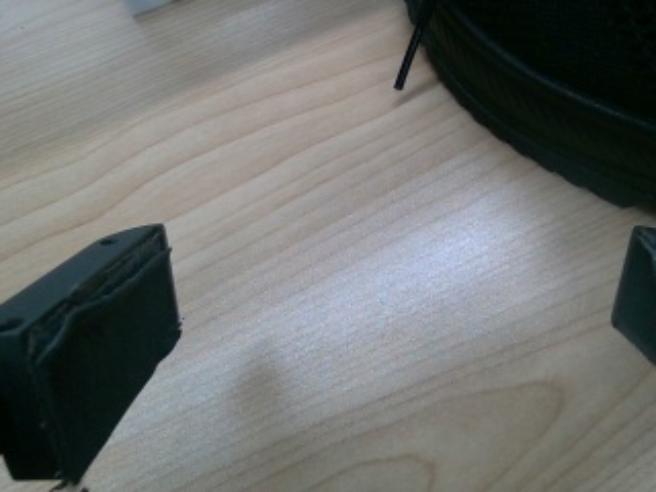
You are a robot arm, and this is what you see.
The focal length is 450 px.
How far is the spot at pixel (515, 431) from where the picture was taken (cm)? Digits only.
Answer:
10.4
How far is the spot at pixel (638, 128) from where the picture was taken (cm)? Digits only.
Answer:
10.2
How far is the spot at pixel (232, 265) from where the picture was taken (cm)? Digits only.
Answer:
13.5
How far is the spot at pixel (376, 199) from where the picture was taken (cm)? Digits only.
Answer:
13.8
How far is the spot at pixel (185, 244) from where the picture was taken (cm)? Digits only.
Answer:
14.0
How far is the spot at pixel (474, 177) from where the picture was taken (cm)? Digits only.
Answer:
13.7
